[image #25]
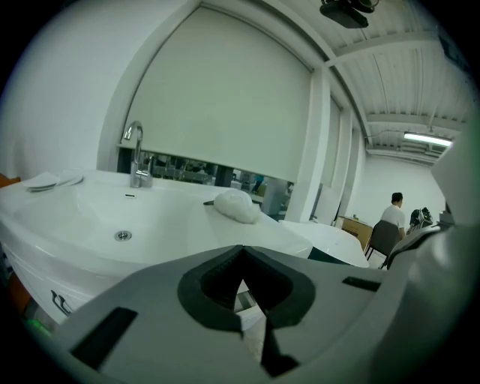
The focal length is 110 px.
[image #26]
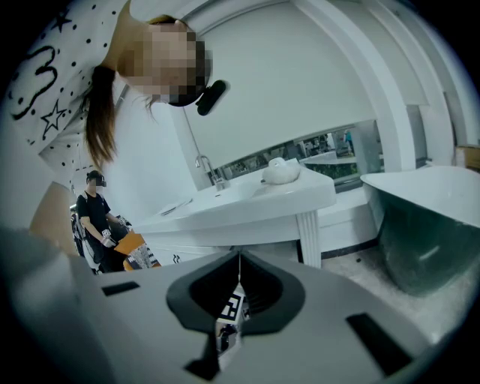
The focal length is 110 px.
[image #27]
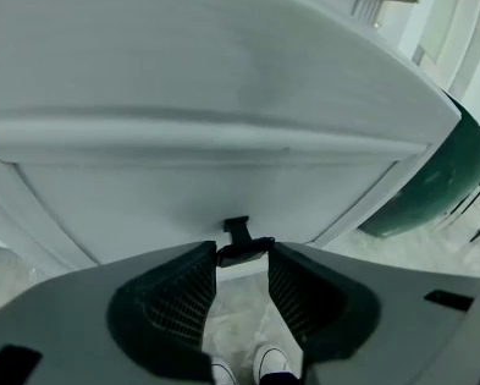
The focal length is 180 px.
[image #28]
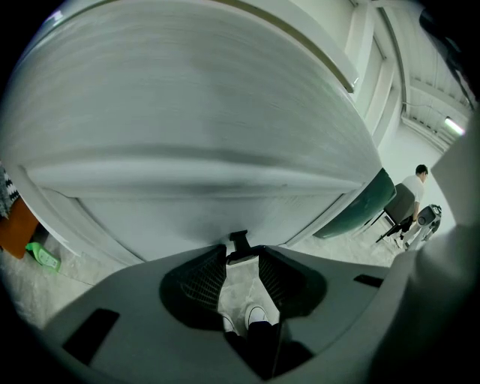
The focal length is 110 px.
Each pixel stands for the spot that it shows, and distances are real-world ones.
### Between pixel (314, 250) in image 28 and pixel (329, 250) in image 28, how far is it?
approximately 18.5 centimeters

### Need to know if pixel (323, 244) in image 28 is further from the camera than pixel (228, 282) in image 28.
yes

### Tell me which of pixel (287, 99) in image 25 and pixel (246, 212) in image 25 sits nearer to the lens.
pixel (246, 212) in image 25

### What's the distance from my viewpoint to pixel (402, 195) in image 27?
approximately 55.8 centimeters

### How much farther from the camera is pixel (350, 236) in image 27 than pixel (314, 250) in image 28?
12.3 centimeters

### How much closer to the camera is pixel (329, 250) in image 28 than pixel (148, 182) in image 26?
40.1 centimeters

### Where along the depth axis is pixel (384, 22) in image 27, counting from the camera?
approximately 60.2 centimeters

